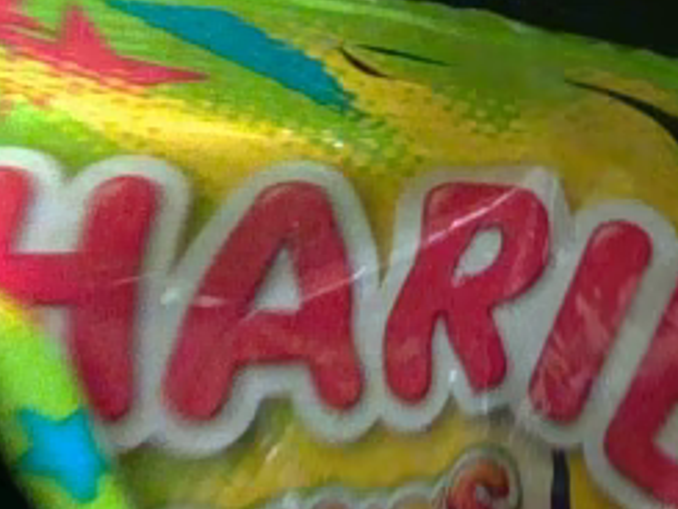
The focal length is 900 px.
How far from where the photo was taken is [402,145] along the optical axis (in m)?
0.099

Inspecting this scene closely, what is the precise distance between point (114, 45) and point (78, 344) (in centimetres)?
3.3

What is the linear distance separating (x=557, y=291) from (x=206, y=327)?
0.039 metres

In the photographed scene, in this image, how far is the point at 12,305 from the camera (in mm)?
107

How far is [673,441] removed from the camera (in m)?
0.094

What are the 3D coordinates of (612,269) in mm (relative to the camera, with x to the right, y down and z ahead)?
(30, 2, 96)

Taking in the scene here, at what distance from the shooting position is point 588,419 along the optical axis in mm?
96

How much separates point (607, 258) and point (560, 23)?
34 millimetres

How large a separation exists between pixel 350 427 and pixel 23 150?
0.046 metres

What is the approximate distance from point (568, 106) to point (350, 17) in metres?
0.026

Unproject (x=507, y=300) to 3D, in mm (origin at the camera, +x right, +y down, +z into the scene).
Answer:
(19, 5, 98)

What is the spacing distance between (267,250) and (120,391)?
2.3 centimetres

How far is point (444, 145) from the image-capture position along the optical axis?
9.9 cm

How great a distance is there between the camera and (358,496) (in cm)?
10.0

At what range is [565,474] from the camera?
0.317 feet

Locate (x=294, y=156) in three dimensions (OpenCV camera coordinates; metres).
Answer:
(-0.004, -0.010, 0.100)

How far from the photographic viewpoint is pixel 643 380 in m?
0.095

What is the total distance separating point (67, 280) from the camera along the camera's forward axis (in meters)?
0.105
